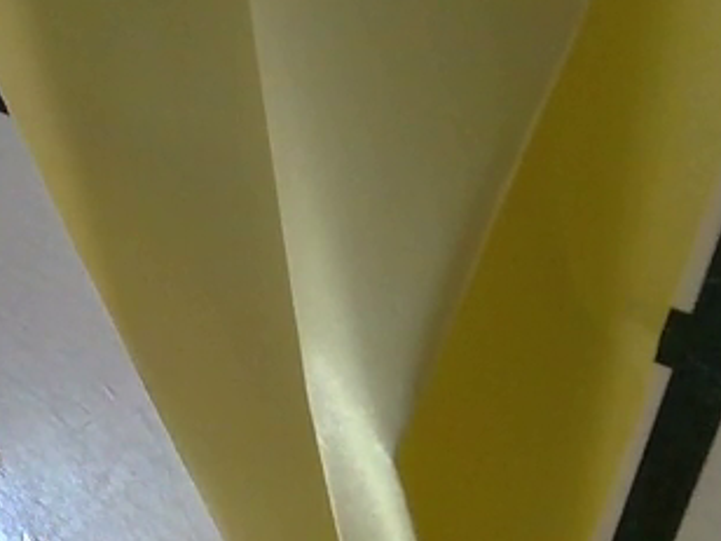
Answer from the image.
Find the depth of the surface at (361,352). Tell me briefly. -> Roughly 7.8 cm.
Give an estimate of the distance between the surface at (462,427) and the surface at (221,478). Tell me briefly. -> 3.0 cm or so.
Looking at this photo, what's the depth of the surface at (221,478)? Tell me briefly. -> Close to 9.2 cm.
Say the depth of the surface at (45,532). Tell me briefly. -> 11.9 cm.
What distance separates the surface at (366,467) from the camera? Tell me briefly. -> Looks like 8.0 cm.
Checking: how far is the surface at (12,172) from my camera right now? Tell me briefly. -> Approximately 10.5 cm.
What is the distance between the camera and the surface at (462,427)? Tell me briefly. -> I'd say 7.4 cm.
